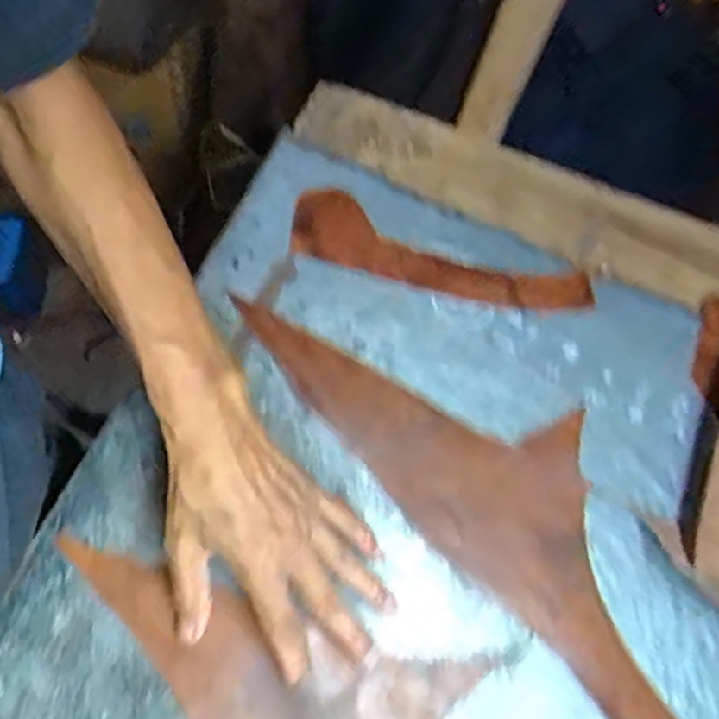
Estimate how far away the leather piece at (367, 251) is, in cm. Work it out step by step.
Endpoints: (292, 215), (594, 300)
Real size ≈ 23.7 cm
Size in the image = √((594 − 292)² + (300 − 215)²) = 314 px
Focal length ≈ 670 px
Depth = focal length × real size / size in the image = 670 × 23.7 / 314 = 50.6 cm
